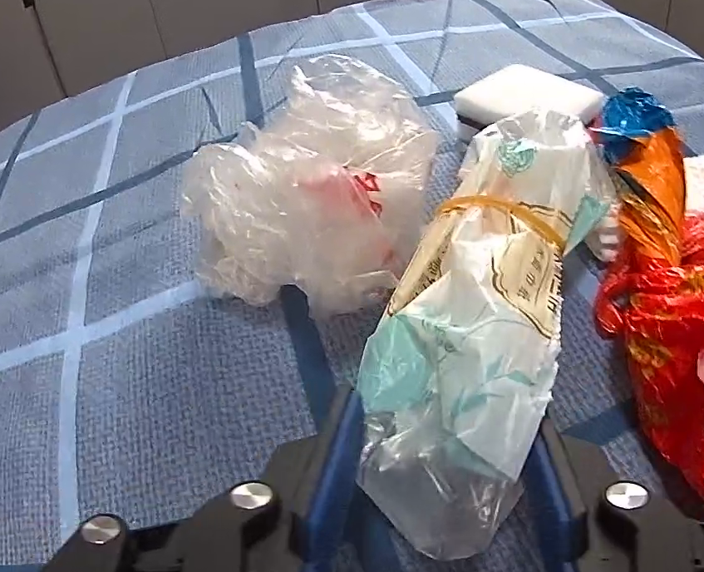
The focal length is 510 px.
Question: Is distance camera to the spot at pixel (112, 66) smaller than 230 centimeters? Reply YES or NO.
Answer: YES

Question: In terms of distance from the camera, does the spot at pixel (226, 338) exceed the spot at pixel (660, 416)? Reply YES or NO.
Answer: YES

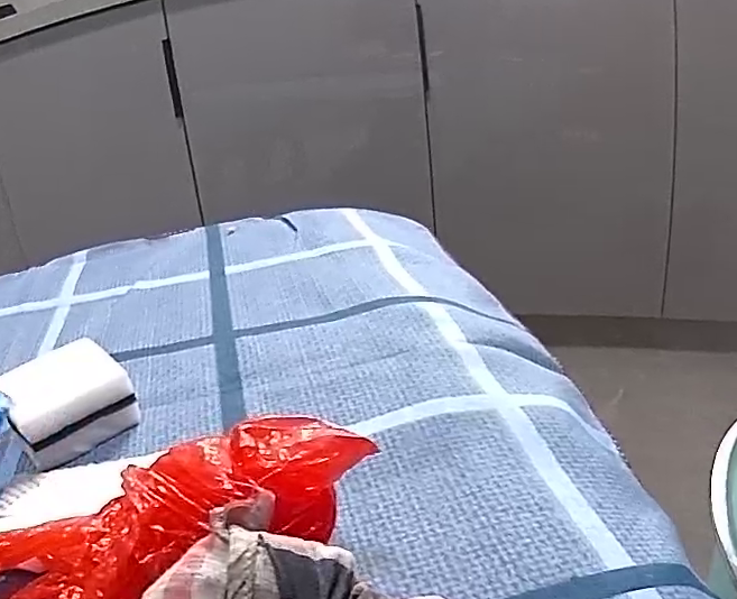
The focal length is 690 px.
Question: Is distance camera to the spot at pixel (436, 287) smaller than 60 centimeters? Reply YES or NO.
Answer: YES

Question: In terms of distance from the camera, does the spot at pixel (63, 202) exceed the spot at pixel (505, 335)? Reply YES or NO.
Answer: YES

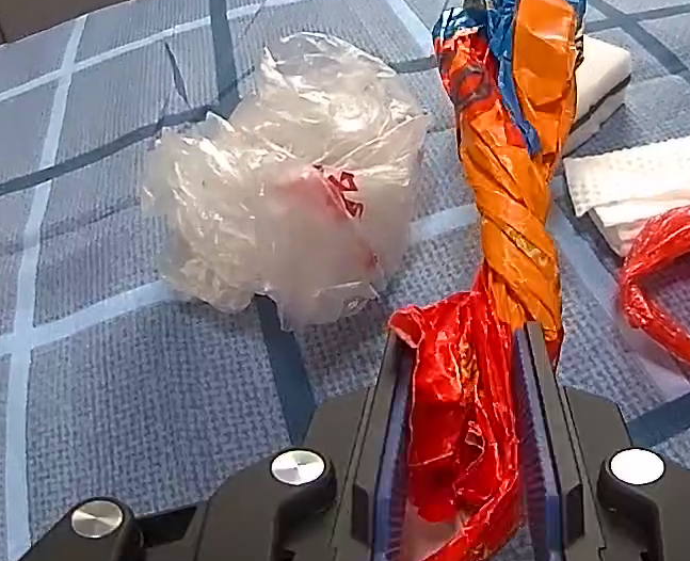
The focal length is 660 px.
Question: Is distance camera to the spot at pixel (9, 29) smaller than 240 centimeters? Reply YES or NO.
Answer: YES

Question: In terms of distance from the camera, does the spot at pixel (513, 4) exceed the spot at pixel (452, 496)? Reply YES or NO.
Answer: YES

